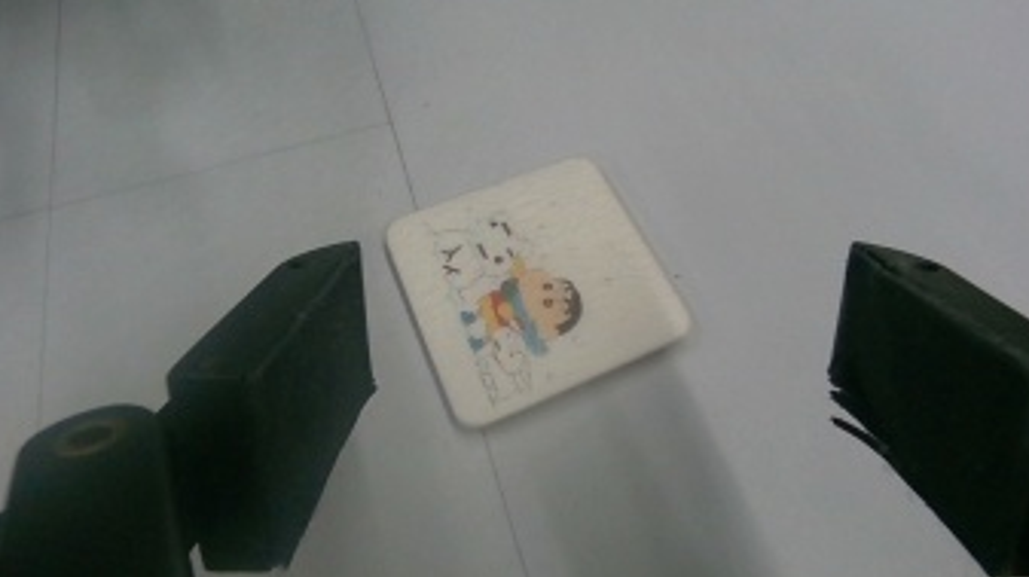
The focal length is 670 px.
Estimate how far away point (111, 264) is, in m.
0.165
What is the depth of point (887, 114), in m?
0.189
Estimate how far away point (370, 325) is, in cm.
15.6
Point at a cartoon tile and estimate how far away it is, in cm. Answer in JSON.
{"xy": [541, 294], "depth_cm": 15.4}
